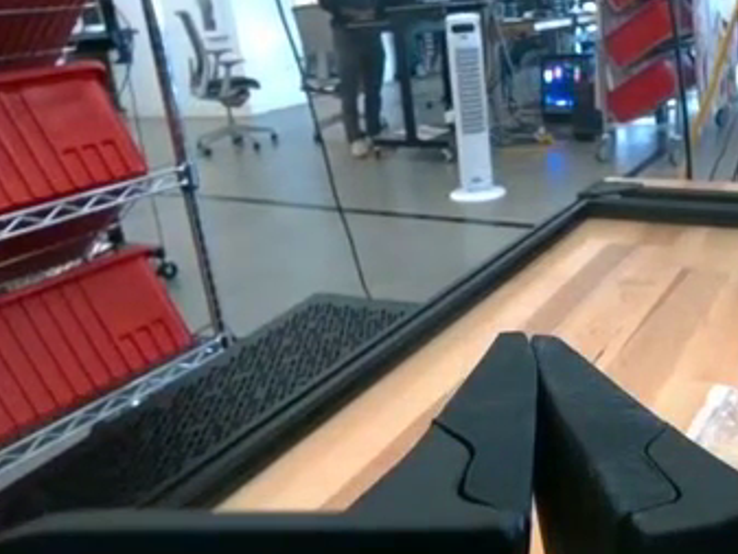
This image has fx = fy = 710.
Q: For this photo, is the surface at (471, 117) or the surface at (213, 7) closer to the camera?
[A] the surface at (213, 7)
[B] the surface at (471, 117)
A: B
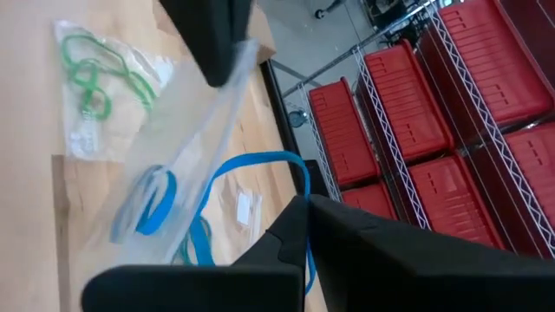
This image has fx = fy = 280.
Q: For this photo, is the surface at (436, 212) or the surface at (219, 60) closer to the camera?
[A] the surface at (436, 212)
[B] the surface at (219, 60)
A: B
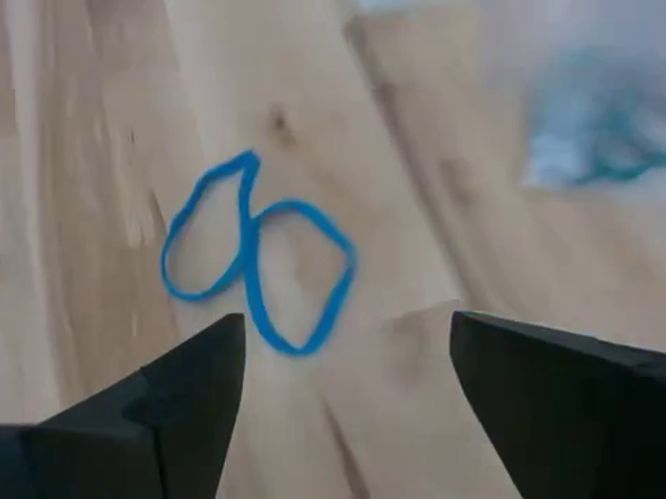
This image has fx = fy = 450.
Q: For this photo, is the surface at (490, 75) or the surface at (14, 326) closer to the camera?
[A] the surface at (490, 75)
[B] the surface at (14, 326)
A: B
